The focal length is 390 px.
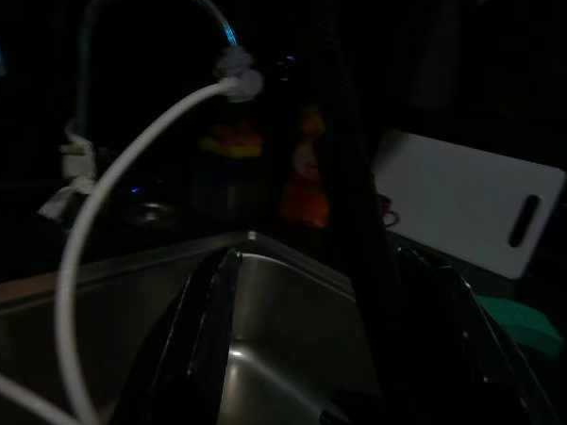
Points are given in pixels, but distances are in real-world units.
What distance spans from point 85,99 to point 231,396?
449 mm

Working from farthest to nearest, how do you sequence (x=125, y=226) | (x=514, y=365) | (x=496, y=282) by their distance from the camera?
(x=496, y=282), (x=125, y=226), (x=514, y=365)

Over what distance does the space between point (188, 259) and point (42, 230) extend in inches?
6.91

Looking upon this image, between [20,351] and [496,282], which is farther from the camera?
[496,282]

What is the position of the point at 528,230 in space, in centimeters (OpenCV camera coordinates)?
(41.7, 3.1, 64.4)

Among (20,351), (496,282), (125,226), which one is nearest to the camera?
(20,351)

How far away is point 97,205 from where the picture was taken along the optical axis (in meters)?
0.33

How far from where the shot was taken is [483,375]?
0.198 ft

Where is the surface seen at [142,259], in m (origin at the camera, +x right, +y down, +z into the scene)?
(-0.176, 0.059, 0.485)

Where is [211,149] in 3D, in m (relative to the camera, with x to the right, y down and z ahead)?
(-0.109, -0.096, 0.586)

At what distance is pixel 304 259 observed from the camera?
0.59 meters

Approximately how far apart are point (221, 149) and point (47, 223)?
0.25 meters

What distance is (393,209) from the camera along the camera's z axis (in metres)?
0.75

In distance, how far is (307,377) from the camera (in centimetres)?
57.1

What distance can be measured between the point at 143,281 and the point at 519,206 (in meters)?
0.61

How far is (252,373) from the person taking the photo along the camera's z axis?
1.972 feet

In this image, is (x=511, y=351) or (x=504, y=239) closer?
(x=511, y=351)

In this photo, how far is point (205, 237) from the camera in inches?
22.69

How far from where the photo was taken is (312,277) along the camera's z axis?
568 mm

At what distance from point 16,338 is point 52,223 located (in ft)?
0.44

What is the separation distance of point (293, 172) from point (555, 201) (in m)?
0.44

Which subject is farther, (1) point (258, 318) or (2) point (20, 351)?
(1) point (258, 318)

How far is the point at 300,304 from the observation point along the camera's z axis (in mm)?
574
